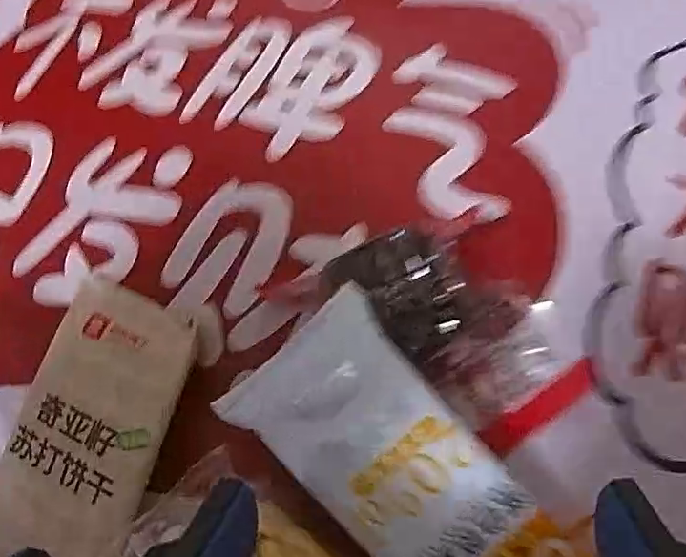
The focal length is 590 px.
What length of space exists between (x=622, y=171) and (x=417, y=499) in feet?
0.496

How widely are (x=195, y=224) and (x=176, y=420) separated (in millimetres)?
71

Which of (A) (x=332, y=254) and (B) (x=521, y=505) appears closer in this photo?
(B) (x=521, y=505)

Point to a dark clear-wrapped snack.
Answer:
(451, 304)

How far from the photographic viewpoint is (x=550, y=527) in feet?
0.448

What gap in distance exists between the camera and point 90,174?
0.226m

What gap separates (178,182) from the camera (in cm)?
21.9

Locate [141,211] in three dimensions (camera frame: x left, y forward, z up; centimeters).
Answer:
(7.8, 21.5, 2.7)

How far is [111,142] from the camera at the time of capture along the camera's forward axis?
0.762 feet

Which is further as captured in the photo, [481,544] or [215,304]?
[215,304]

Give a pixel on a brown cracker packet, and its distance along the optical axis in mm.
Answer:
[90,428], 165 mm

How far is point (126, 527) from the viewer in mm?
151

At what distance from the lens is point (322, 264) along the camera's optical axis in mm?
199

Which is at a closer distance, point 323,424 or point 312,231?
point 323,424

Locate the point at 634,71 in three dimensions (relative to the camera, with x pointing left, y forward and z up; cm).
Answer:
(-13.0, 23.3, 9.9)

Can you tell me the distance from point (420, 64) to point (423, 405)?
15.5 cm

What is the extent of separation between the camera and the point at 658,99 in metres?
0.224

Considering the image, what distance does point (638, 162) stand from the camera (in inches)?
8.25

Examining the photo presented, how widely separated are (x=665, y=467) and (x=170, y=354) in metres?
0.161
